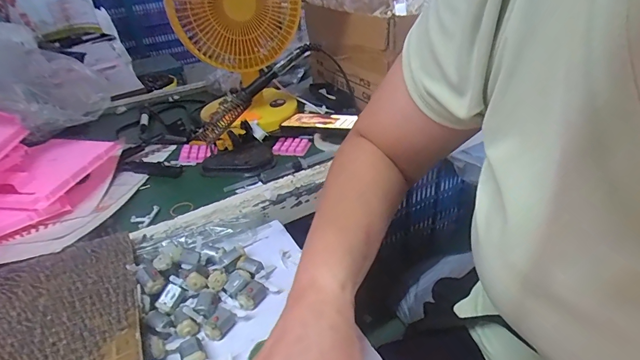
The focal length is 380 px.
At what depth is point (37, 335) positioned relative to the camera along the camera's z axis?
1.055ft

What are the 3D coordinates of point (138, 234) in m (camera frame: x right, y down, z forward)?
(-0.220, 0.066, 0.458)

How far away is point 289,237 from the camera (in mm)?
455

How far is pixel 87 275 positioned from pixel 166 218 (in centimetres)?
13.6

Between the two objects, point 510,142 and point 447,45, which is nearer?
point 510,142

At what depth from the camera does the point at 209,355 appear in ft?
1.098

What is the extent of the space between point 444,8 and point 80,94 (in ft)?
2.886

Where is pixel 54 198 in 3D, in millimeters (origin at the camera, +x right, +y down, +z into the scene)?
(-345, 24, 490)

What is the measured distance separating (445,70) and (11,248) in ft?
1.720

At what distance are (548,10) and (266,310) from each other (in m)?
0.329

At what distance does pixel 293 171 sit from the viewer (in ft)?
1.850

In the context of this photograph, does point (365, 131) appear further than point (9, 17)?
No

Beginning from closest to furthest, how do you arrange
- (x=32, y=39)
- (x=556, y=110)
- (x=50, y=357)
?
(x=556, y=110), (x=50, y=357), (x=32, y=39)

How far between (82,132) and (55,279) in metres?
0.479

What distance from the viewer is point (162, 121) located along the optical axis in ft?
2.661

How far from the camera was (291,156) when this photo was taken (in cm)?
60.7

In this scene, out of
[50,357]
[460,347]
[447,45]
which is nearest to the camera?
[447,45]

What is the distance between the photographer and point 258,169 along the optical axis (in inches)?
22.54

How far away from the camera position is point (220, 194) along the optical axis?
21.05 inches

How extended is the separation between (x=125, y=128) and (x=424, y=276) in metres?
0.783

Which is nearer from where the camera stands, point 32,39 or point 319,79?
point 319,79

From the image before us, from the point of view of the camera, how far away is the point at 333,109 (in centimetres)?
76.2

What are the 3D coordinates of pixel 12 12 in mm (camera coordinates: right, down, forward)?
(-1129, -613, 1382)
